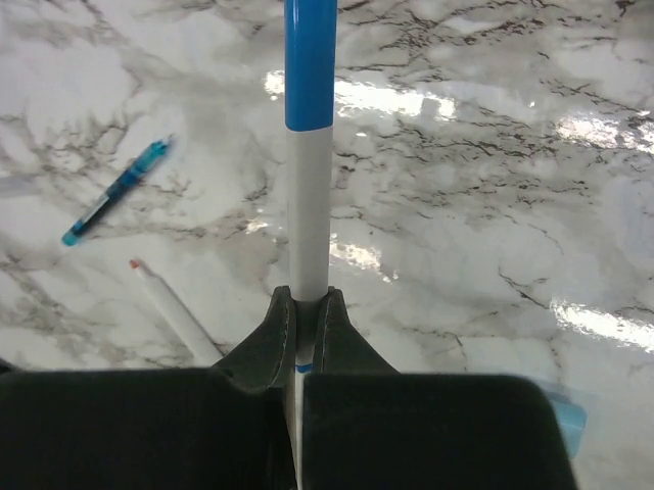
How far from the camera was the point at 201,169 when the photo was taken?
0.232 meters

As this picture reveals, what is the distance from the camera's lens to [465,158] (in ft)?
0.589

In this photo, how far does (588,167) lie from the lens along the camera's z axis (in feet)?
0.536

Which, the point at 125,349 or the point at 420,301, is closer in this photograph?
the point at 420,301

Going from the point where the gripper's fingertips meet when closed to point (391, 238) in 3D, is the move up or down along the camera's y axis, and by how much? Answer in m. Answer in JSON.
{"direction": "up", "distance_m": 0.024}

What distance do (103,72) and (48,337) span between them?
214mm

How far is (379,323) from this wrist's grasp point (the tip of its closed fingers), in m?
0.073

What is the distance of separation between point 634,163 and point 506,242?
56 millimetres

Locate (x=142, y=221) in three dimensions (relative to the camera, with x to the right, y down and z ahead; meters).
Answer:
(-0.120, -0.017, 0.256)

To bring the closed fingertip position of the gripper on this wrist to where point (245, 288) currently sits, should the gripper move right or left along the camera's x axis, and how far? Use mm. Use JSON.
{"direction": "left", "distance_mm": 44}

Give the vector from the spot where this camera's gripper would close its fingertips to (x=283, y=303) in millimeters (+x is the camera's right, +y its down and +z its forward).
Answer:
(-8, -2, -24)

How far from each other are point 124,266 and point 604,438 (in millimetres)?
290

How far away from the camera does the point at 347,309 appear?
21.6 cm

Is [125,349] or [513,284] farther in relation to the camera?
[125,349]

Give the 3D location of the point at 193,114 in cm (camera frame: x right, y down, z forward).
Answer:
(-7.7, -7.5, 22.6)

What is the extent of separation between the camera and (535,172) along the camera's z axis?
171 millimetres

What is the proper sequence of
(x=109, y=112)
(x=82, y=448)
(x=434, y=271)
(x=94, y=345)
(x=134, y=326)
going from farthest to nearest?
(x=94, y=345), (x=134, y=326), (x=109, y=112), (x=434, y=271), (x=82, y=448)

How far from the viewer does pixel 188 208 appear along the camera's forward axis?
0.241 metres

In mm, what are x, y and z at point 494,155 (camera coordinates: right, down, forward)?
(72, -40, 175)

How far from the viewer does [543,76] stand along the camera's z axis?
16.2 centimetres

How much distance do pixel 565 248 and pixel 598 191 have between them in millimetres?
27

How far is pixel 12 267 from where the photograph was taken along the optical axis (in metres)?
0.317

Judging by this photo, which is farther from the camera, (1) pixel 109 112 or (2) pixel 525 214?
(1) pixel 109 112

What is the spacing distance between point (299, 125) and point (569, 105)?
12.4 cm

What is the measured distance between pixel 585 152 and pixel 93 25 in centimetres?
27.5

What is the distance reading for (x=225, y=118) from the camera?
219mm

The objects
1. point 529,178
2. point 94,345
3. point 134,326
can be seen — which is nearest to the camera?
point 529,178
